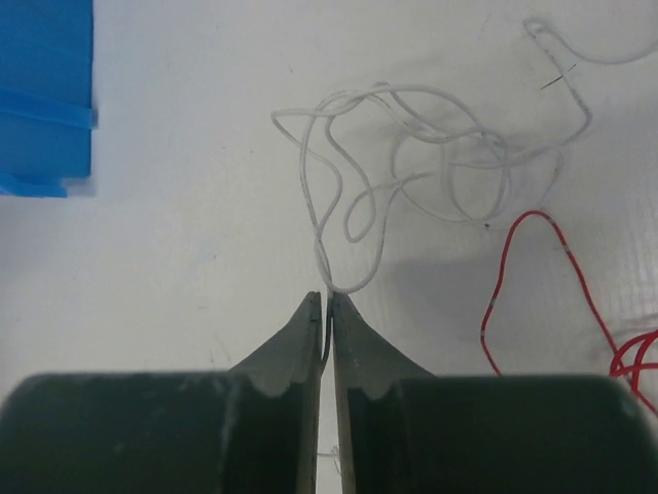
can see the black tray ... False.
